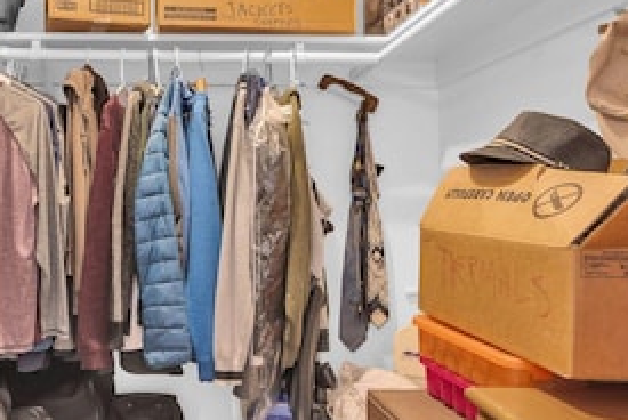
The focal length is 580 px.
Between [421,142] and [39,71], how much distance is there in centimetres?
161

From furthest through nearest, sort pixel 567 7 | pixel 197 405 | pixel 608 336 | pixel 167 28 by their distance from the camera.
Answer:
pixel 197 405
pixel 167 28
pixel 567 7
pixel 608 336

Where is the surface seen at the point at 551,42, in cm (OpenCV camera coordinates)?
(62, -46, 174)

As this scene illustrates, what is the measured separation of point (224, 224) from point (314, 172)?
2.61 feet

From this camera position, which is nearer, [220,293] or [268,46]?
[220,293]

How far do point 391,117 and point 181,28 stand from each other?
994mm

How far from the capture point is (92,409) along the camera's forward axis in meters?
1.93

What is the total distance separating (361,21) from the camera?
99.5 inches

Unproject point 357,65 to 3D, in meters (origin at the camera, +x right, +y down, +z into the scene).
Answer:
(0.13, -0.54, 2.19)

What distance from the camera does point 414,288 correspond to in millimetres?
2565

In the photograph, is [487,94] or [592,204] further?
[487,94]

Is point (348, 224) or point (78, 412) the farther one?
point (348, 224)

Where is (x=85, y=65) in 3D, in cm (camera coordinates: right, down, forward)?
(-82, -52, 195)

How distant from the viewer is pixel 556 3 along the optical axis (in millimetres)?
1692

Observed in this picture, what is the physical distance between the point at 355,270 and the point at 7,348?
1225 millimetres

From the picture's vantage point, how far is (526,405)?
2.90ft

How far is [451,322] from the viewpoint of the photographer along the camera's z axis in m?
1.21

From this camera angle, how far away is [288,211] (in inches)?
71.4

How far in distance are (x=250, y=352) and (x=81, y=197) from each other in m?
0.71

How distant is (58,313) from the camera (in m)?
1.61

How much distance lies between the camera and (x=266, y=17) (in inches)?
80.5

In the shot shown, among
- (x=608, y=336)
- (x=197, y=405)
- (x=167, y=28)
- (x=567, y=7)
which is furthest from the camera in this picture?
(x=197, y=405)

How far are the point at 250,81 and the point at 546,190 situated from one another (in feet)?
3.74
